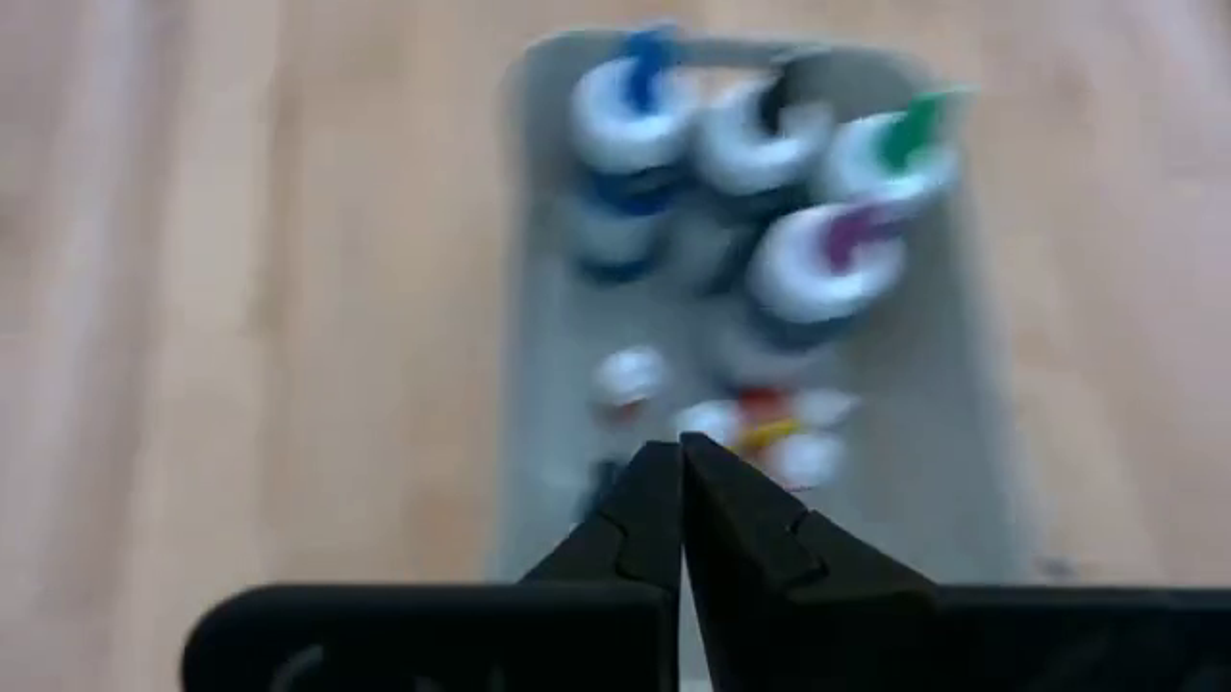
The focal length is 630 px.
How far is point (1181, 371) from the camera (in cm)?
26.5
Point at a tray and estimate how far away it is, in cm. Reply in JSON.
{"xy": [920, 498], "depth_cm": 23.3}
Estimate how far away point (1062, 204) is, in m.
0.288
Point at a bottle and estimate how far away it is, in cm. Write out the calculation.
Position in the image: (635, 97)
Endpoints: (575, 153), (683, 157)
Size in the image = √((683 - 575)² + (157 - 153)²) = 108 px
True size ≈ 3.1 cm
Depth = focal length · true size / size in the image = 630 · 3.1 / 108 = 18.1 cm
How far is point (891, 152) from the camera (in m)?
0.162
